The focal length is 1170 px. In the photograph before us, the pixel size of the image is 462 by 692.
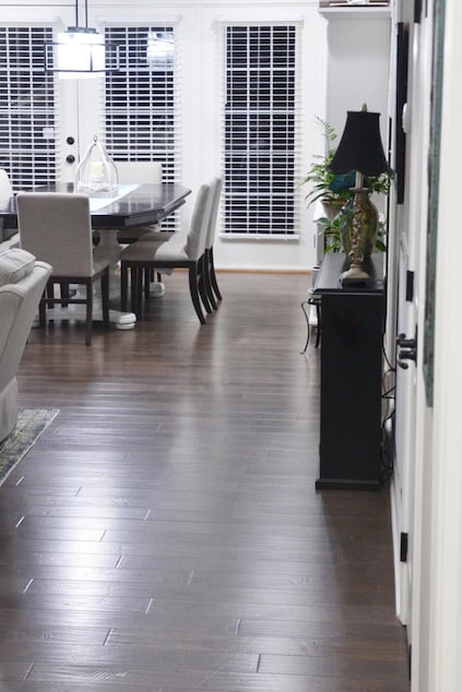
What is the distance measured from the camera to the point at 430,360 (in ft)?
8.25

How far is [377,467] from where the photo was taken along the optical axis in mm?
5074

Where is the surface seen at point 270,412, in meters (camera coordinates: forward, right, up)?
(6.30, 0.21, -0.35)

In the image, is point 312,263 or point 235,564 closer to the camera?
point 235,564

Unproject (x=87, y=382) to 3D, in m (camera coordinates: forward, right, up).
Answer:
(6.92, -0.85, -0.22)

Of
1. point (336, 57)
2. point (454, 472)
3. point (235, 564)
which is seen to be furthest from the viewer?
point (336, 57)

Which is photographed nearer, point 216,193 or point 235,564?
point 235,564

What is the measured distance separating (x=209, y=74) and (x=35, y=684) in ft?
26.4

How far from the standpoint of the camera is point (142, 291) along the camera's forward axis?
9.47 metres

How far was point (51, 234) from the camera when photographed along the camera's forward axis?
779 cm

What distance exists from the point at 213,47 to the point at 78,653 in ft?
25.9

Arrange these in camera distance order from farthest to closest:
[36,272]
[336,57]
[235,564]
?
[336,57] → [36,272] → [235,564]

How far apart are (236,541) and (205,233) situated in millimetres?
4504

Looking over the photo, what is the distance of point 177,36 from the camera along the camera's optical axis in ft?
34.8

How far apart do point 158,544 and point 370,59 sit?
14.6 ft

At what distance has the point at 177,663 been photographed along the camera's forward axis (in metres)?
3.53

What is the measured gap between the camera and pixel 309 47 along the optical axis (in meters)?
10.5

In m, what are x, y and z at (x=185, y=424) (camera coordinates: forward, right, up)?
(6.09, -0.24, -0.41)

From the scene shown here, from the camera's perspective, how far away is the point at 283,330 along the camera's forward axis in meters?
8.38

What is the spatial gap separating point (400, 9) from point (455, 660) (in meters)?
3.84

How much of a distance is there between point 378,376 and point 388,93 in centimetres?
337

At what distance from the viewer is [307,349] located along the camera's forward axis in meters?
7.77

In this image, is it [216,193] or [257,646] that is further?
[216,193]
